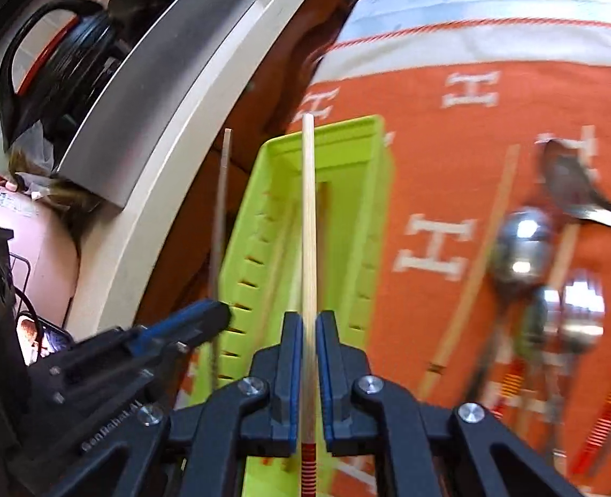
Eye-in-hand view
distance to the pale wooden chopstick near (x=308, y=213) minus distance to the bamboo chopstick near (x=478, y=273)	-32 millimetres
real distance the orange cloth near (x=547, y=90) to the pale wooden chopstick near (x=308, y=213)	226 millimetres
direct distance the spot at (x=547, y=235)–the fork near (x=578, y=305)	50 millimetres
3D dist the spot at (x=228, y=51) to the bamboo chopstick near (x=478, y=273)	348 millimetres
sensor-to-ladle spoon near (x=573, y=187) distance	150 millimetres
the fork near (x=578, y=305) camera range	131 millimetres
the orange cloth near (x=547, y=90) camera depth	189 millimetres
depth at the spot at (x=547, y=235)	162 millimetres
